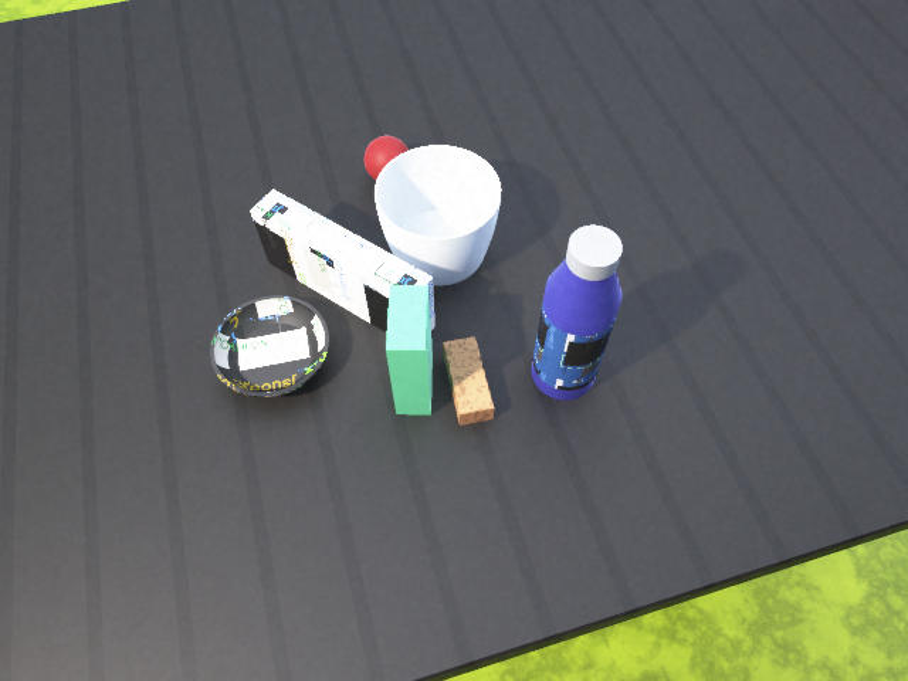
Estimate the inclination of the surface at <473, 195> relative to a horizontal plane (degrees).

approx. 81 degrees

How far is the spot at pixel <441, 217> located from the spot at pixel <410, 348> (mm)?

approx. 195 mm

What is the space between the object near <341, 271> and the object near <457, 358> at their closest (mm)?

approx. 19 mm

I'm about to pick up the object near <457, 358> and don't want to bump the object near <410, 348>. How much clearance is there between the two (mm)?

approx. 8 mm

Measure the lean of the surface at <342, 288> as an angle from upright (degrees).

approx. 0 degrees

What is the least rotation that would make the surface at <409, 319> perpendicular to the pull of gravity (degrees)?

approx. 0 degrees

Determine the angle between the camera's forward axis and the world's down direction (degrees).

approx. 31 degrees

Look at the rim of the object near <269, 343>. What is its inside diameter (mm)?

approx. 79 mm

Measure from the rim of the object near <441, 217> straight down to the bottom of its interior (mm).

approx. 62 mm

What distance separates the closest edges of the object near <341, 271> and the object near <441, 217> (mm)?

approx. 17 mm

